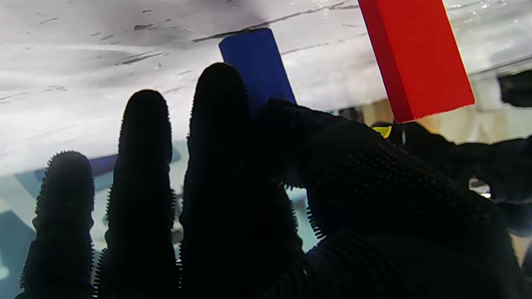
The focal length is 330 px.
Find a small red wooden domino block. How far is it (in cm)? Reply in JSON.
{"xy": [410, 33], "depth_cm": 8.5}
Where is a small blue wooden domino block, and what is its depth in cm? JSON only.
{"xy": [256, 65], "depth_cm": 11.2}
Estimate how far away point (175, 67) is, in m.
0.14
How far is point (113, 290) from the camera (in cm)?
9.4
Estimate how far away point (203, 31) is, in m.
0.11
